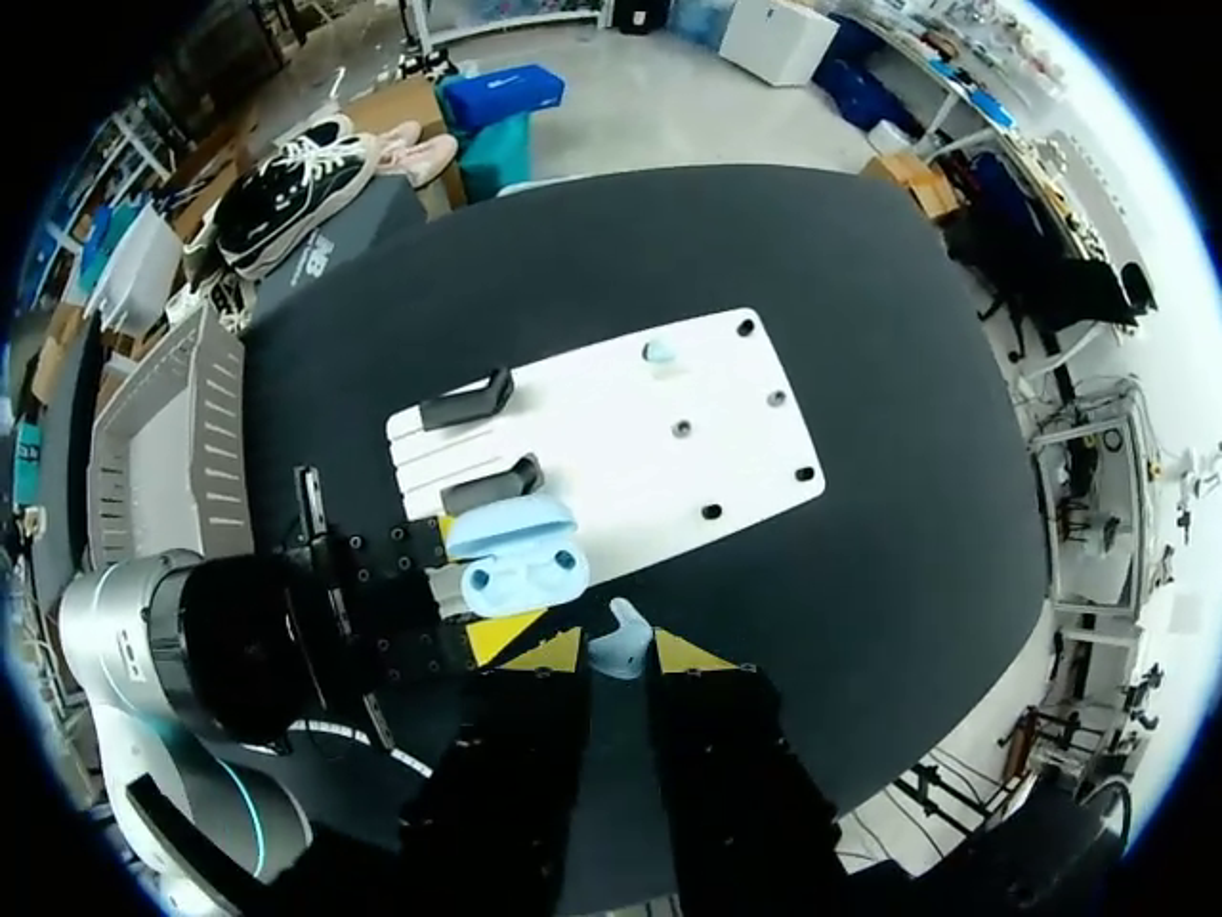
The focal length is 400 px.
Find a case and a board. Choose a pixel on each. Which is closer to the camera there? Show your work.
Case: at (518, 554), depth ≈ 14.5 cm
Board: at (631, 440), depth ≈ 27.4 cm
Compare the depths: 14.5 < 27.4
Answer: case
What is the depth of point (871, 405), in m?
0.305
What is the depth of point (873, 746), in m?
0.278
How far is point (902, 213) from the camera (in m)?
0.350
